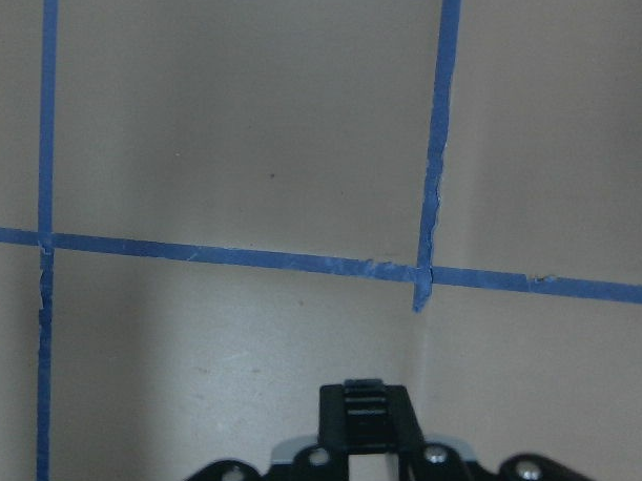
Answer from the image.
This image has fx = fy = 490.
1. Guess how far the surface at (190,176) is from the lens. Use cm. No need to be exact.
30
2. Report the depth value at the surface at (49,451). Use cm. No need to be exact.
33
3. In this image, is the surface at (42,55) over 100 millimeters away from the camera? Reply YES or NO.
YES
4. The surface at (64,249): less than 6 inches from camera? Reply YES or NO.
NO
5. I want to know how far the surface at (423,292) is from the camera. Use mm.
279
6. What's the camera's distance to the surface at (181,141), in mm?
299
